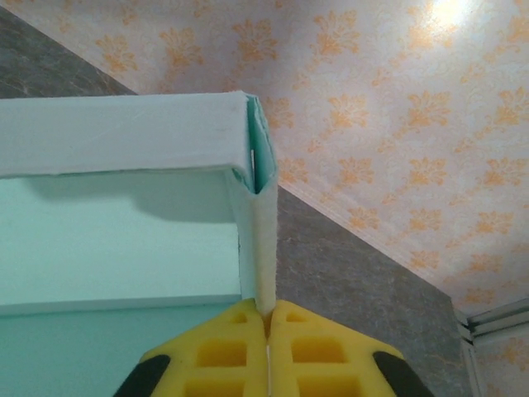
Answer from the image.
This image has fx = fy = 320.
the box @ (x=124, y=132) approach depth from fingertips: 6 mm.
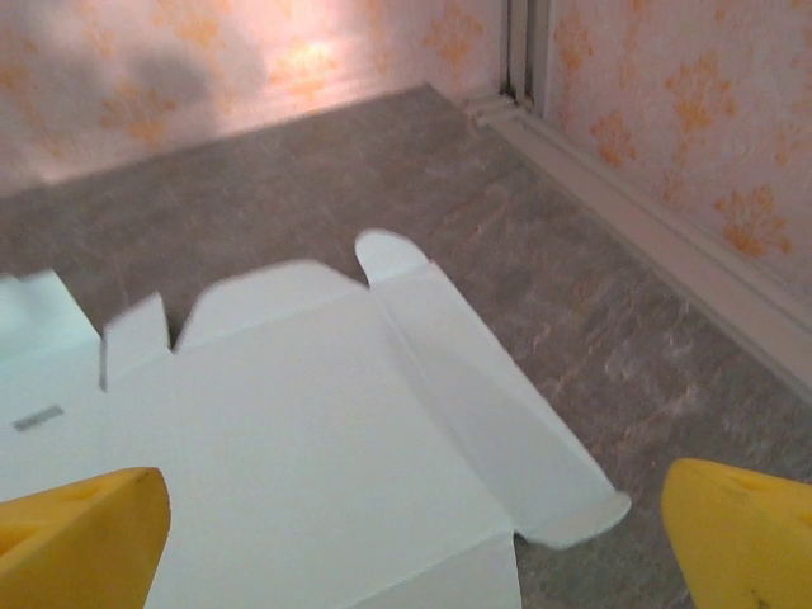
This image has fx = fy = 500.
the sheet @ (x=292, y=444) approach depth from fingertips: 90 mm.
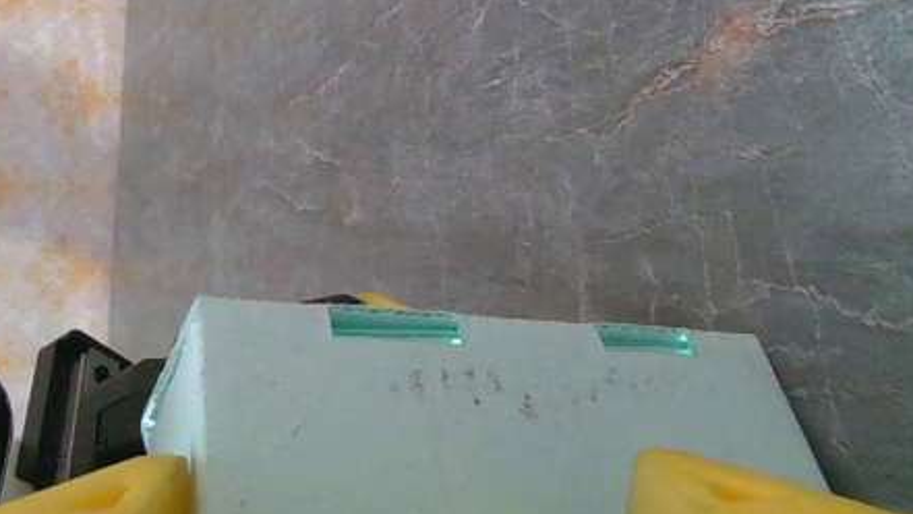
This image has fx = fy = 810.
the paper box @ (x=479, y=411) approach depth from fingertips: 10 mm.
